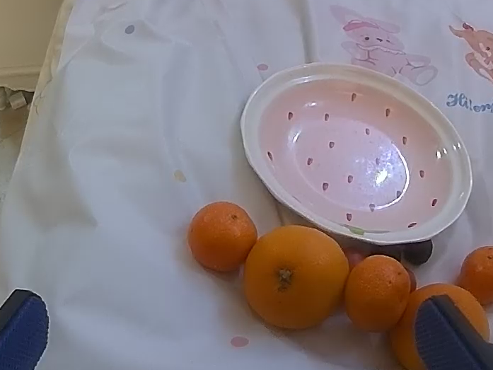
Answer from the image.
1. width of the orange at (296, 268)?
About 2 inches, judging by the image.
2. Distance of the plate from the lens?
Somewhere near 15 inches.
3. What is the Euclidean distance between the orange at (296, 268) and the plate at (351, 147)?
Best guess: 7 inches.
